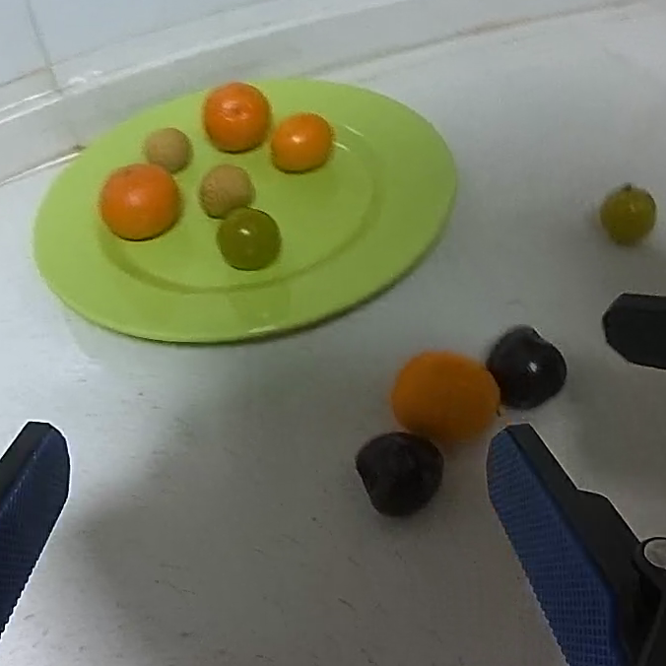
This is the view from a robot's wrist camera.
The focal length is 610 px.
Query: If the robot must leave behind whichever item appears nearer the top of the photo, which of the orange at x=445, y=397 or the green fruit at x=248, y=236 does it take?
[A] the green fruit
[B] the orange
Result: [B]
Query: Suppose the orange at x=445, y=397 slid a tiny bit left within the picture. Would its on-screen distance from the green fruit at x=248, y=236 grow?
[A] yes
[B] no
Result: [B]
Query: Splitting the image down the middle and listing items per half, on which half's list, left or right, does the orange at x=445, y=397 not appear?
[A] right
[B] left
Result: [B]
